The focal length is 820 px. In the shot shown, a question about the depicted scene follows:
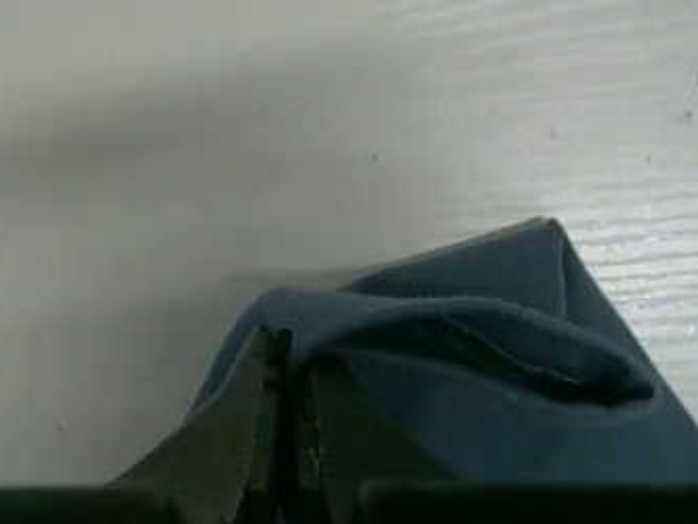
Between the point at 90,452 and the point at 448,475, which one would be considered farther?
the point at 90,452

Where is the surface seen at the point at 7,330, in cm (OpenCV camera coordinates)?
(-7.7, 1.5, 17.9)

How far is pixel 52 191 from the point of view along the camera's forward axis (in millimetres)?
178

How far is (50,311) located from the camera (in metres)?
0.178

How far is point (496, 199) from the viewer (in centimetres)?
17.4

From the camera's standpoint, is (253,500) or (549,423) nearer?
(253,500)

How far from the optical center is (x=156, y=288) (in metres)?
0.177

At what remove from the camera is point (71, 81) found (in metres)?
0.178

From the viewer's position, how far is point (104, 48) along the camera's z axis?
0.178 metres

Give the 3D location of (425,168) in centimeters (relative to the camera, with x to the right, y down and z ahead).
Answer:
(1.6, -2.0, 17.5)

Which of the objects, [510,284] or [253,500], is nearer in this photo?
[253,500]

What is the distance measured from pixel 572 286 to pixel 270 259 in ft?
0.207

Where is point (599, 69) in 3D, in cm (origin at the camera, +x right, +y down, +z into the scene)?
(5.3, -4.1, 17.4)

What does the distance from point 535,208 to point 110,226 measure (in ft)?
0.301

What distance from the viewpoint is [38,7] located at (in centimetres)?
17.8

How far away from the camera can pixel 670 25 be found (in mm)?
173

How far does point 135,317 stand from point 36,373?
0.026 meters

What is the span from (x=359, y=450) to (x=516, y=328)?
79mm

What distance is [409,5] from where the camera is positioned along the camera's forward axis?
17.5 cm

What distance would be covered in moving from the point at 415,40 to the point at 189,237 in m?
0.065

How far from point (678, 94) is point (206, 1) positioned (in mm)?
103
